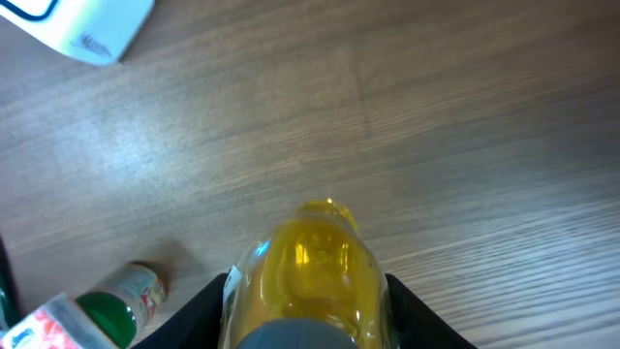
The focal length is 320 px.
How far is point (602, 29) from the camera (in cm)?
27.6
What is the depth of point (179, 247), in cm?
34.1
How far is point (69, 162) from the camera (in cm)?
33.0
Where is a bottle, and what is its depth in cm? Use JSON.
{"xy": [119, 304], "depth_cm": 28.8}
